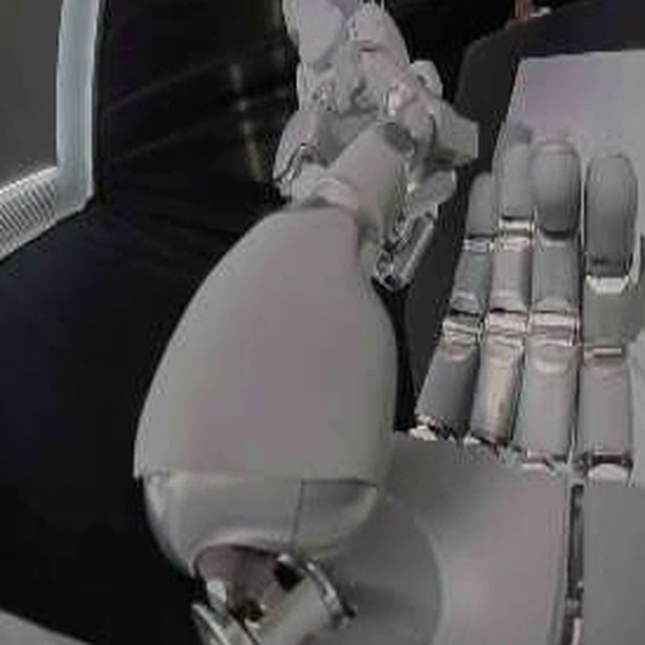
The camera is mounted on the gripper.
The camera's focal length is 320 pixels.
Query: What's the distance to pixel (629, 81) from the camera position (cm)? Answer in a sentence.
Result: Seen from the camera, pixel (629, 81) lies at a depth of 13.1 cm.
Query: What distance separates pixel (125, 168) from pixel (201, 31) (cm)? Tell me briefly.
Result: Pixel (125, 168) and pixel (201, 31) sit about 88.8 cm from each other.
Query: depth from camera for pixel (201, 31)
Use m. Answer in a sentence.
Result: In this image, the depth of pixel (201, 31) is roughly 1.283 m.
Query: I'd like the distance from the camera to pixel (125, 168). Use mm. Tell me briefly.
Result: In camera coordinates, pixel (125, 168) has a depth of 1781 mm.
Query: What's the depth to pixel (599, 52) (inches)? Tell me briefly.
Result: Looking through the camera, pixel (599, 52) is about 6.4 in away.
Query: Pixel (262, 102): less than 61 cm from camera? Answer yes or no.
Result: No
